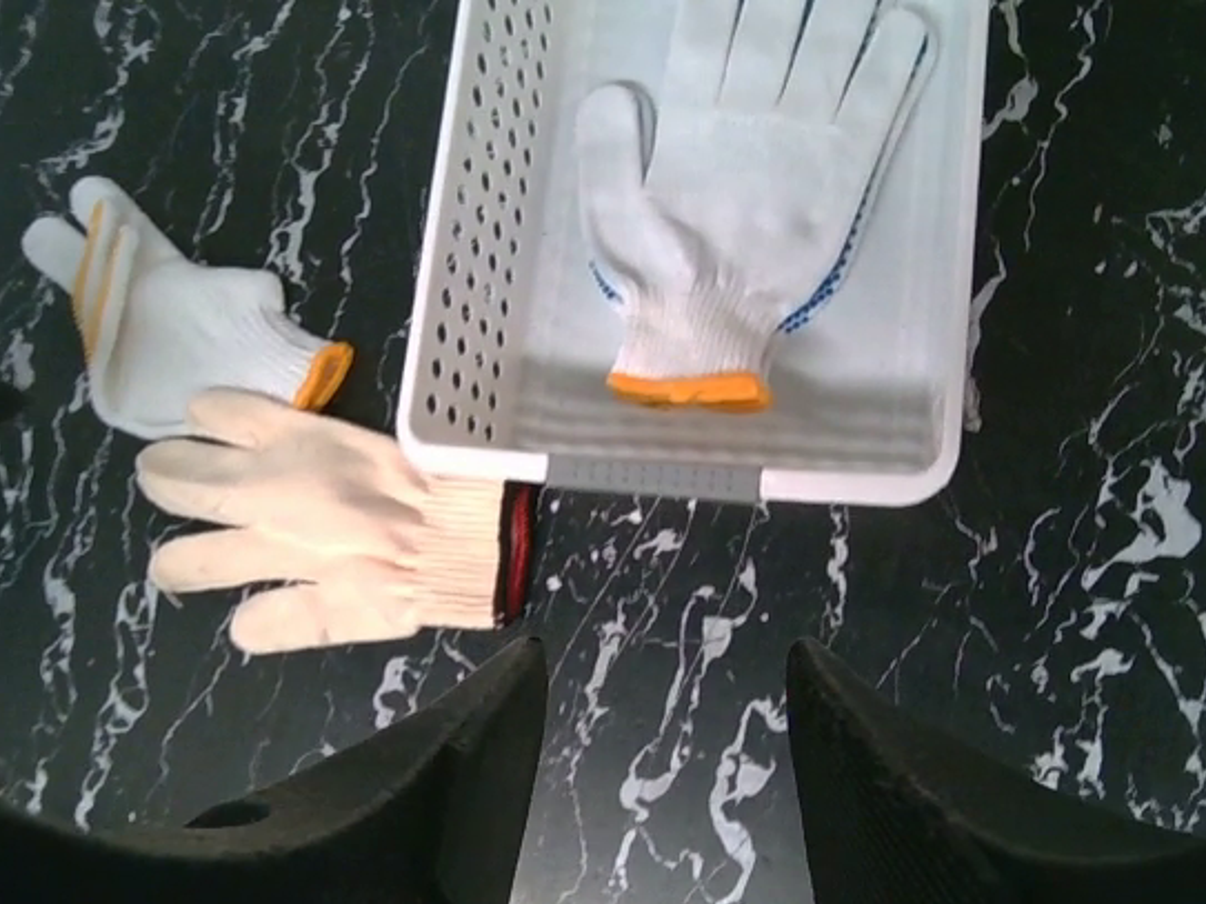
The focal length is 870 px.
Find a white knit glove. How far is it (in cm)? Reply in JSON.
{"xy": [392, 554], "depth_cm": 41.1}
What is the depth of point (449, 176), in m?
0.350
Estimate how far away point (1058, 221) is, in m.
0.370
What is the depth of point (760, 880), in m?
0.366
